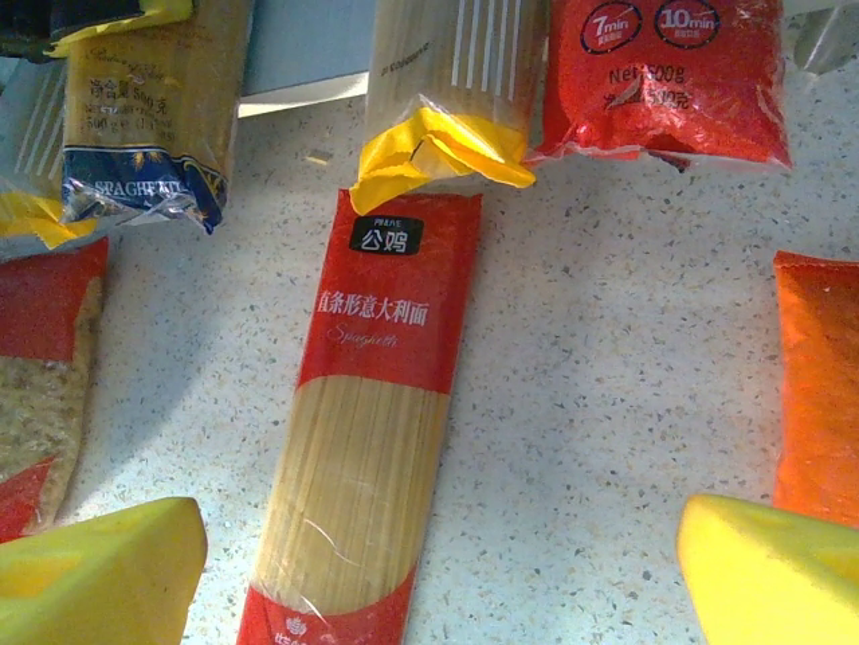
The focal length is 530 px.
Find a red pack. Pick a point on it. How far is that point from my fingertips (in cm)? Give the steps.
Where the fingertips would meet: at (439, 523), depth ≈ 9.3 cm
Red pack: at (675, 79), depth ≈ 17.2 cm
Forward = object depth - fingertip depth = 17.2 - 9.3 = 7.9 cm
Right of the fingertips ≈ 7.9 cm
Down from the fingertips ≈ -11.6 cm
Distance = sqrt(forward^2 + right^2 + down^2) = sqrt(7.9^2 + 7.9^2 + (-11.6)^2) = 16.1 cm
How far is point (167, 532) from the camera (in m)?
0.08
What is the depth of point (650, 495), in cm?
22.9
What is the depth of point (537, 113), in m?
0.21
